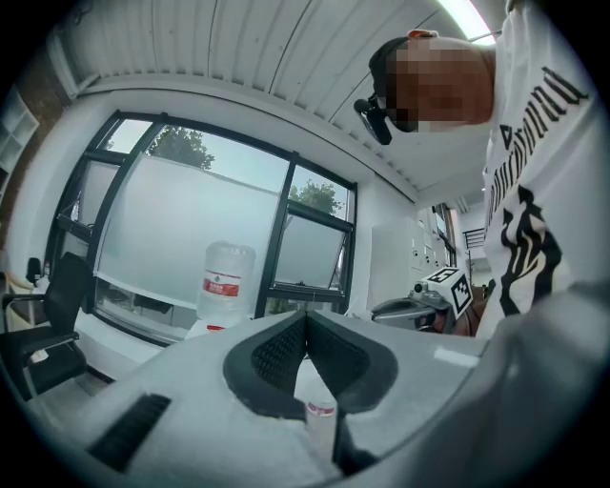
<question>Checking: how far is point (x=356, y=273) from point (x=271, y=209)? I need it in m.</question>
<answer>1.14 m</answer>
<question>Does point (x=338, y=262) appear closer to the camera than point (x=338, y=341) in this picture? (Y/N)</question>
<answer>N</answer>
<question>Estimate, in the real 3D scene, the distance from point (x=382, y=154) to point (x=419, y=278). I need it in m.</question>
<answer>1.62 m</answer>
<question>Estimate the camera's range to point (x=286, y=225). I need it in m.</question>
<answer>1.45 m</answer>
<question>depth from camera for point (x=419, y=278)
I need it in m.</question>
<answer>1.04 m</answer>
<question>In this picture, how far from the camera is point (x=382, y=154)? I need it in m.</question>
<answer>1.64 m</answer>
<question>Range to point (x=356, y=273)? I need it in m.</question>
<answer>1.52 m</answer>
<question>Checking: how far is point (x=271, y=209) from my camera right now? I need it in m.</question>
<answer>1.39 m</answer>
